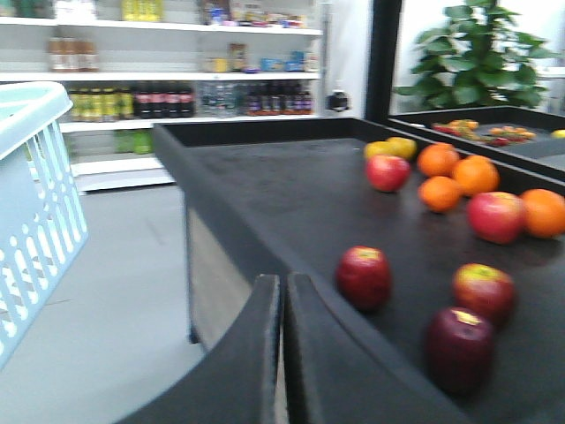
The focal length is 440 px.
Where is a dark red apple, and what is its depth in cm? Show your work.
Position in the image: (460, 337)
Opposite edges: (459, 307), (459, 394)
Size in pixels = 394 − 307 = 87 px
Actual size ≈ 8.8 cm
Depth = focal length × actual size ÷ size in pixels = 440 × 8.8 ÷ 87 = 44.5 cm
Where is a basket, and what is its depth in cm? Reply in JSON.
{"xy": [44, 234], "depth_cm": 35.2}
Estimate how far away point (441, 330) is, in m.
0.467
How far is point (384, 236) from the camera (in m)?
0.822
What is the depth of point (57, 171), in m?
0.376
